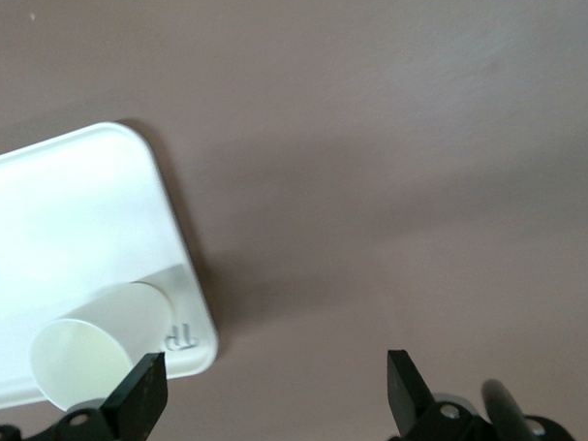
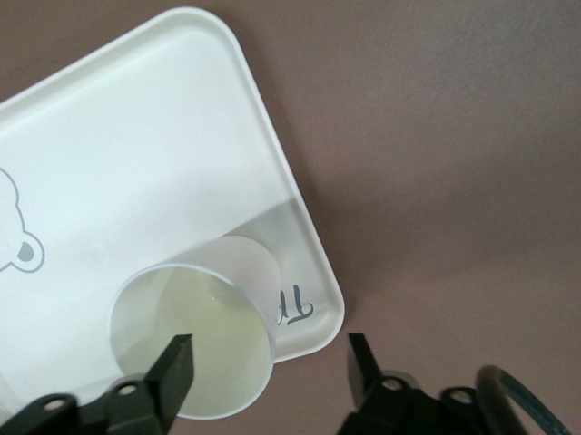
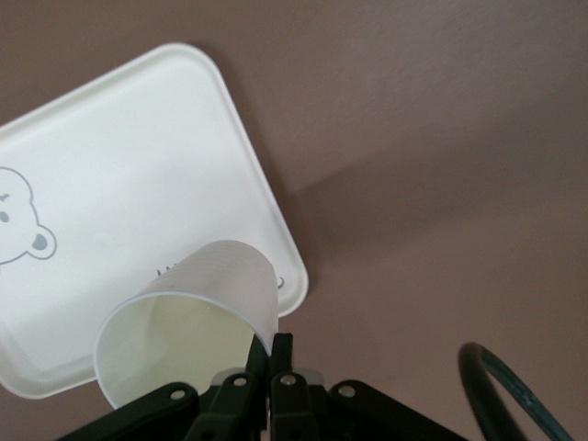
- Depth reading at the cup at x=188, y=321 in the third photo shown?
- 20.2 centimeters
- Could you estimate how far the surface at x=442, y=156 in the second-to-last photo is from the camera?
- 20.2 centimeters
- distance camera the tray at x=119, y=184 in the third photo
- 27.2 centimeters
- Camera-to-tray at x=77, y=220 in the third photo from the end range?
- 30.9 centimeters
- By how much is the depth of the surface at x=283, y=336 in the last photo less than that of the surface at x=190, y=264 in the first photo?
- 15.1 centimeters
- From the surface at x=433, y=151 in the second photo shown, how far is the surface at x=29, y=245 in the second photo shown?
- 27.5 centimeters
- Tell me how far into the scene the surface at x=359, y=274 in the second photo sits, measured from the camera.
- 22.4 centimeters
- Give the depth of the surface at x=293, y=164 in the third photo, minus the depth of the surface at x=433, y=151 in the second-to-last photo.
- 6.3 centimeters
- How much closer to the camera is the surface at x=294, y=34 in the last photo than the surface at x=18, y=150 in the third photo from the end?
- 5.7 centimeters
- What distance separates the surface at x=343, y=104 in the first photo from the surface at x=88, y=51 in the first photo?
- 19.2 centimeters
